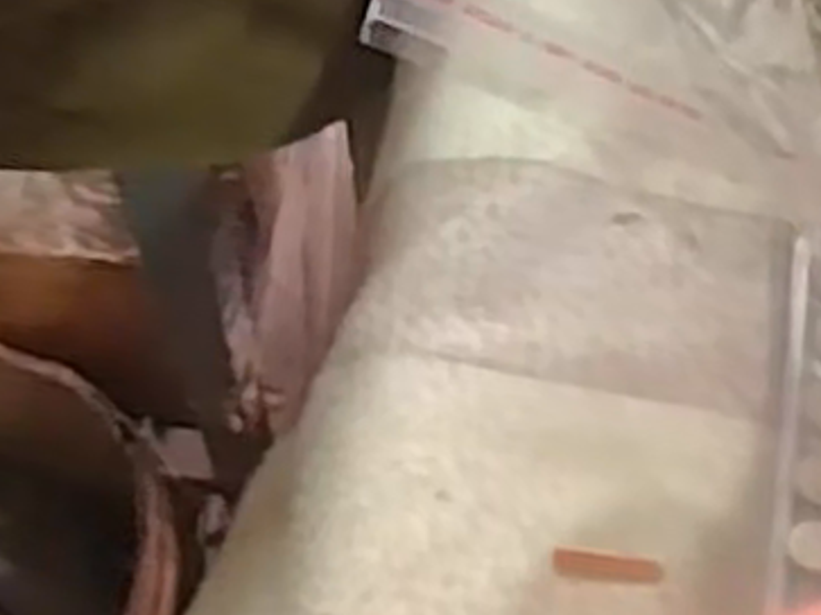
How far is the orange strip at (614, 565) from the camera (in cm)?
32.5
